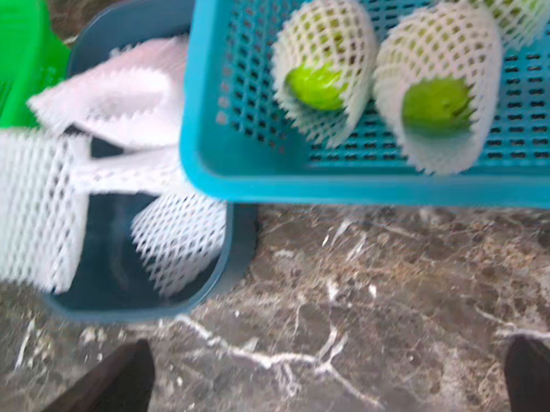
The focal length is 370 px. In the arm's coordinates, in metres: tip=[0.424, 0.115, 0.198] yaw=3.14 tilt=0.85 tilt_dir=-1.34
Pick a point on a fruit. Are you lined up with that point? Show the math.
Fruit: pixel (438, 101)
Going straight down, the gripper lands at: (390, 324)
Gap right in the image ≈ 0.042 m
Gap up in the image ≈ 0.114 m
Image right, in the arm's axes = (cos(yaw), sin(yaw)) = (cos(3.14), sin(3.14)) = (-1.000, 0.002)
Image up, in the arm's axes = (-sin(yaw), cos(yaw)) = (-0.002, -1.000)
Move = gap right × image right + gap up × image up = 0.042 × (-1.000, 0.002) + 0.114 × (-0.002, -1.000) = (-0.042, -0.114) m
Goal = tip + move = (0.424, 0.115) + (-0.042, -0.114) = (0.382, 0.001) m
Length of the move = √((-0.042)² + (-0.114)²) = 0.121 m
Lined up (within 0.02 m)? 0.121 ≥ 0.02, so no
